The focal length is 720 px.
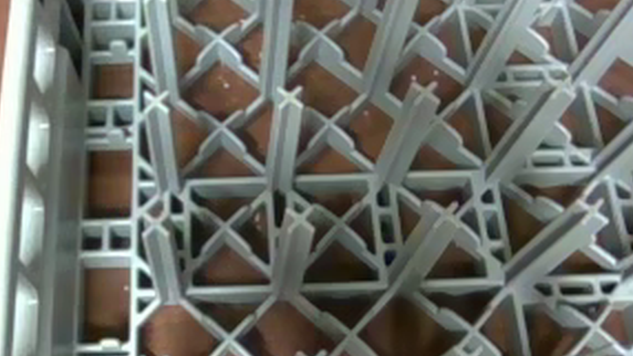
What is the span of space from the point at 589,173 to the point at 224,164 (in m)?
0.178

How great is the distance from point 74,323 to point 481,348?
0.603ft

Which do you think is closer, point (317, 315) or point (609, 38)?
point (317, 315)

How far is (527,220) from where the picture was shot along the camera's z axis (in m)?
0.369

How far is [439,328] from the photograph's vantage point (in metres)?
0.340

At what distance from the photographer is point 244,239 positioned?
345 mm

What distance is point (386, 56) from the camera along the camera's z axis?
37.0 centimetres

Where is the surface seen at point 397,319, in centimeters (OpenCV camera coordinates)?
(3.7, 6.6, 34.0)

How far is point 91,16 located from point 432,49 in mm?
182

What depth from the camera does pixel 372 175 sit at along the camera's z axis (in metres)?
0.360

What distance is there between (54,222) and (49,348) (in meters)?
0.054

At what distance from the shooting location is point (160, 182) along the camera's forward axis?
1.120 feet

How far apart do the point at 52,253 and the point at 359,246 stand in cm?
14.1

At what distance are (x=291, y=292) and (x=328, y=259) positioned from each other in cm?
2.9

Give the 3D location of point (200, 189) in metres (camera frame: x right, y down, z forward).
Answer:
(-0.057, 0.005, 0.348)

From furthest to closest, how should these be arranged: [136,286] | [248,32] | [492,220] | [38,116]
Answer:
[248,32] > [492,220] > [136,286] > [38,116]

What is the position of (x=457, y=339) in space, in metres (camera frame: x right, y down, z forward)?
(0.063, 0.075, 0.339)

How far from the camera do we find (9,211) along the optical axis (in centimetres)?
24.6

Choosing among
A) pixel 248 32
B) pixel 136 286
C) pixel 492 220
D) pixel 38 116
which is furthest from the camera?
pixel 248 32

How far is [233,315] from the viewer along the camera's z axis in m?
0.330

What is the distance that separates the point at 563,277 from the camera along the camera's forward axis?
0.351 m

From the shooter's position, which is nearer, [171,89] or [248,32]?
[171,89]

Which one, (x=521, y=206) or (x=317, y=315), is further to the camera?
(x=521, y=206)
